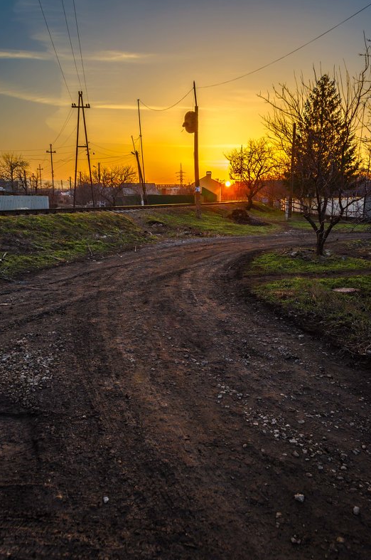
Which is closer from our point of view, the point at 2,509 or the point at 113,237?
the point at 2,509

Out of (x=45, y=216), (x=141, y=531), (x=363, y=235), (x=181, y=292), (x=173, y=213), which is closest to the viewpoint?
(x=141, y=531)

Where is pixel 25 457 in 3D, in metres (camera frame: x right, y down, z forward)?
(-1.50, 1.65, 3.19)

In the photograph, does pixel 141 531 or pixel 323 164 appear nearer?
pixel 141 531

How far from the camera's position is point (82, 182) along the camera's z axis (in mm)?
68205

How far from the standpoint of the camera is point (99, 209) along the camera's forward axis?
2390 cm

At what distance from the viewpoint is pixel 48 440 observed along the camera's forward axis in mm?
3392

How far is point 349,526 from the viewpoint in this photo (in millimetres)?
2507

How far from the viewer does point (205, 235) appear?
21.8 m

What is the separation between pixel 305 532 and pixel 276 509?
9.9 inches

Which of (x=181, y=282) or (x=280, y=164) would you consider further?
(x=280, y=164)

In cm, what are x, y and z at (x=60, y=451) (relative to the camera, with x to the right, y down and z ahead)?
(-119, 163, 325)

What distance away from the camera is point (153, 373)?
465 centimetres

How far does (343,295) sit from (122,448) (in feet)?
20.5

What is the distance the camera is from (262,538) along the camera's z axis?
242 cm

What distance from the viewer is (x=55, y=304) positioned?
7659 millimetres

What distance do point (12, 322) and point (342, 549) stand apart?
614 cm

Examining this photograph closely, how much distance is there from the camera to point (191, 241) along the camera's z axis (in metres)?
18.9

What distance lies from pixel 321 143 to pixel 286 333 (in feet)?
24.8

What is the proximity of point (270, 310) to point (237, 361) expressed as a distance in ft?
8.35

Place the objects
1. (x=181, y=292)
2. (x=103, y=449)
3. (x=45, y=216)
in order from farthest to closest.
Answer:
(x=45, y=216) → (x=181, y=292) → (x=103, y=449)

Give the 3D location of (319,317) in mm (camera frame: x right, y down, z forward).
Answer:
(2572, 708, 6560)

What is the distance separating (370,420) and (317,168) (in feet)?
30.0
